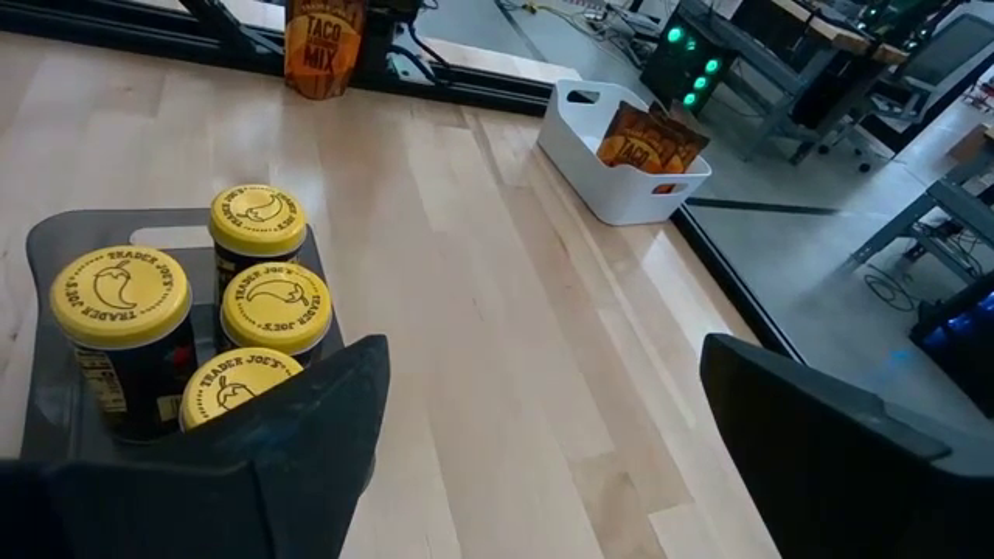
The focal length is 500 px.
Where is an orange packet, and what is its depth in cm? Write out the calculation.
Position in the image: (319, 39)
Endpoints: (284, 49), (357, 49)
Apparent size = 357 - 284 = 73 px
True size ≈ 7.7 cm
Distance from the camera = focal length * true size / apparent size = 500 * 7.7 / 73 = 52.7 cm
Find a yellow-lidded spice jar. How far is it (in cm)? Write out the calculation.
Position in the image: (277, 309)
Endpoints: (223, 294), (330, 322)
Apparent size = sqrt((330 - 223)^2 + (322 - 294)^2) = 111 px
True size ≈ 5.0 cm
Distance from the camera = focal length * true size / apparent size = 500 * 5.0 / 111 = 22.5 cm
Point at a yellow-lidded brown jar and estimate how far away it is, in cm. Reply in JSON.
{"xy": [121, 300], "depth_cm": 21.6}
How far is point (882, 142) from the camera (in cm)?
447.6
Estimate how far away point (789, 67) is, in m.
3.405
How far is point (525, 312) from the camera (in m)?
0.454
